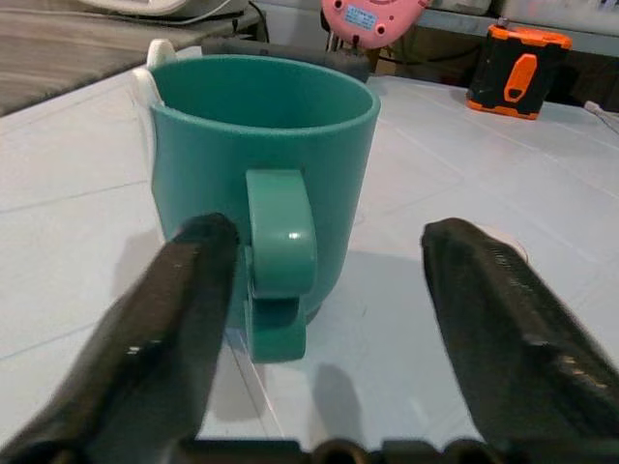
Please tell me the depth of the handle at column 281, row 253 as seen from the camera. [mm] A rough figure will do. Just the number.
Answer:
89
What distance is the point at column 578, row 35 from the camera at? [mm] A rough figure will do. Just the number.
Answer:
471
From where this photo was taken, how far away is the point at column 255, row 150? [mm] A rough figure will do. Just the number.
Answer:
104
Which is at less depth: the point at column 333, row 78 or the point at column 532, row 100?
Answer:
point at column 333, row 78
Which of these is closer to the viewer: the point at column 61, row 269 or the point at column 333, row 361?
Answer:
point at column 333, row 361
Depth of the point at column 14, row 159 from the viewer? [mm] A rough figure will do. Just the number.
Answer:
264
